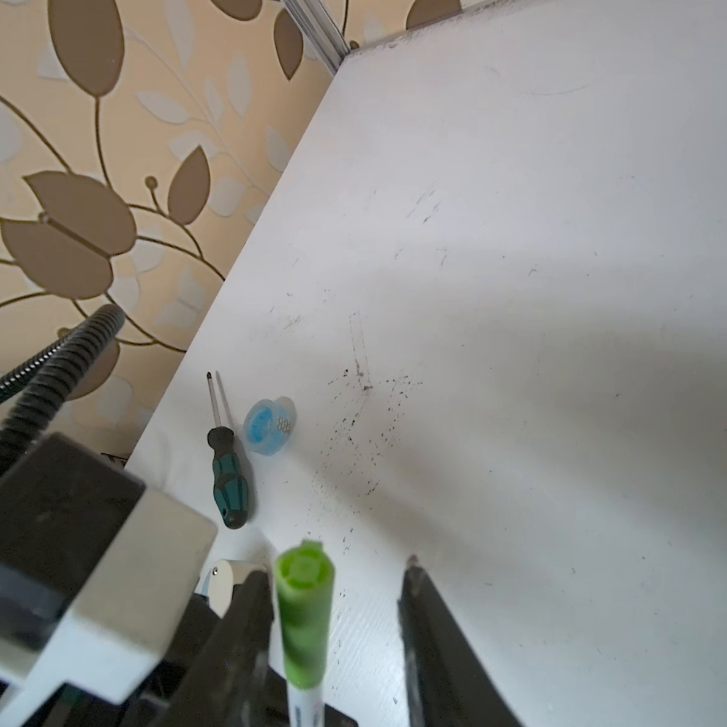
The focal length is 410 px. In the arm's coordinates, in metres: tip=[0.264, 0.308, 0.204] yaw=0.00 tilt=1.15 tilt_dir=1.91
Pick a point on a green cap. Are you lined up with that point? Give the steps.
Green cap: pixel (302, 565)
Spot straight below the gripper: (331, 591)
Gap right in the picture ≈ 0.007 m, after correcting for the viewing angle (in raw pixels, the point is left of the landing spot)
Gap up in the picture ≈ 0.003 m
Picture right, in the arm's axes = (cos(yaw), sin(yaw)) = (cos(0.00), sin(0.00)) = (1.000, 0.000)
Picture up, in the arm's axes = (-sin(yaw), cos(yaw)) = (0.000, 1.000)
Move = gap right · picture right + gap up · picture up = 0.007 · (1.000, 0.000) + 0.003 · (0.000, 1.000) = (0.007, 0.003) m
Target = tip + move = (0.264, 0.308) + (0.007, 0.003) = (0.271, 0.311) m
Distance to move = √(0.007² + 0.003²) = 0.008 m
Lined up (within 0.02 m)? 0.008 < 0.02, so yes
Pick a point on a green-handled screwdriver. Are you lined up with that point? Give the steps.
Green-handled screwdriver: pixel (220, 437)
Spot straight below the gripper: (331, 591)
Gap right in the picture ≈ -0.278 m
Gap up in the picture ≈ 0.160 m
Picture right, in the arm's axes = (cos(yaw), sin(yaw)) = (cos(0.00), sin(0.00)) = (1.000, 0.000)
Picture up, in the arm's axes = (-sin(yaw), cos(yaw)) = (0.000, 1.000)
Move = gap right · picture right + gap up · picture up = -0.278 · (1.000, 0.000) + 0.160 · (0.000, 1.000) = (-0.278, 0.160) m
Target = tip + move = (0.264, 0.308) + (-0.278, 0.160) = (-0.014, 0.468) m
Distance to move = √((-0.278)² + 0.160²) = 0.321 m
Lined up (within 0.02 m)? 0.321 ≥ 0.02, so no
